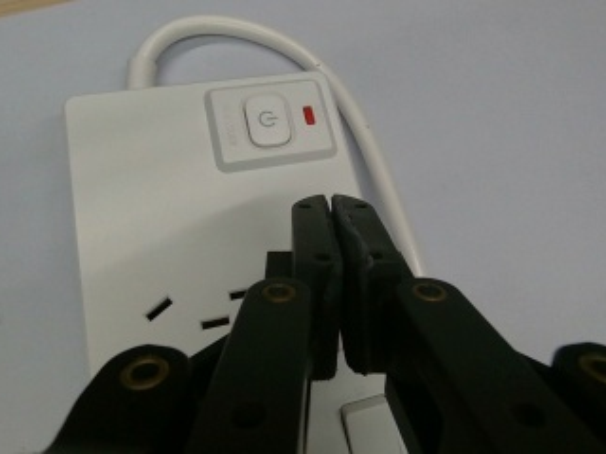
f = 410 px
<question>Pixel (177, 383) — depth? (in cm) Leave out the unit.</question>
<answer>5.8</answer>
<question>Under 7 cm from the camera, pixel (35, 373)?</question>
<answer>No</answer>
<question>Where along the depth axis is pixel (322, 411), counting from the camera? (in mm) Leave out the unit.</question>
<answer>110</answer>
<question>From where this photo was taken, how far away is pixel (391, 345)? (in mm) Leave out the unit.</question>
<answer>76</answer>
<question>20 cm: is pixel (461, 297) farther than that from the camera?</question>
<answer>No</answer>
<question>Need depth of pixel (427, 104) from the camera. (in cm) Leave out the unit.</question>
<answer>17.1</answer>
